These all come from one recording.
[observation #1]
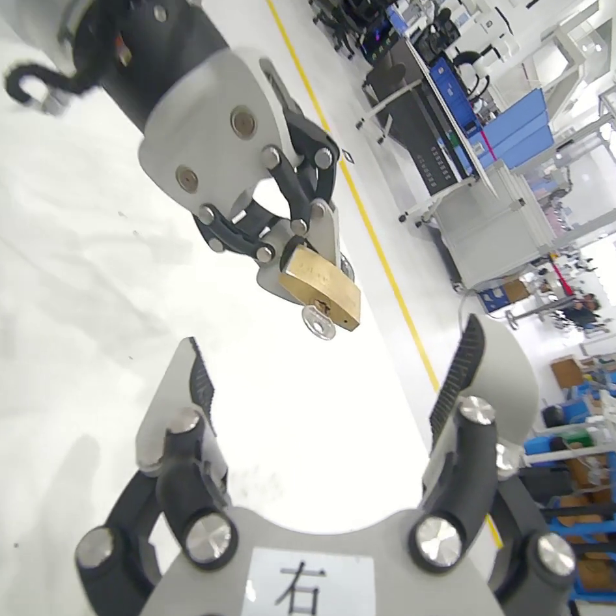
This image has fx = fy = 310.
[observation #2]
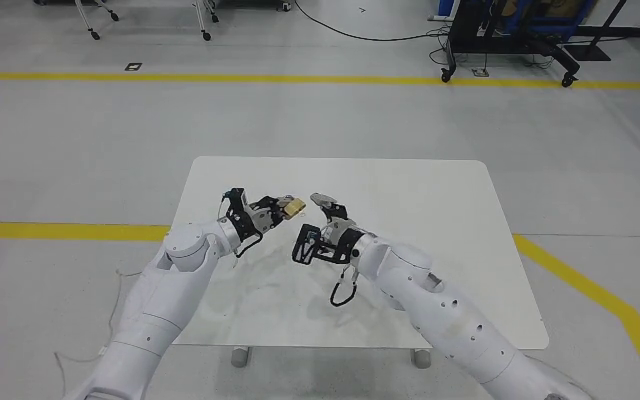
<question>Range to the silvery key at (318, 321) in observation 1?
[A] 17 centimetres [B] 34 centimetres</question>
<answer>A</answer>
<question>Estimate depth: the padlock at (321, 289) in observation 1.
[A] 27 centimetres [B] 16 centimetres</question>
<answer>B</answer>
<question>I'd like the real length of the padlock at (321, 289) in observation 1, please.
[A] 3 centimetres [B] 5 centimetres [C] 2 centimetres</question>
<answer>B</answer>
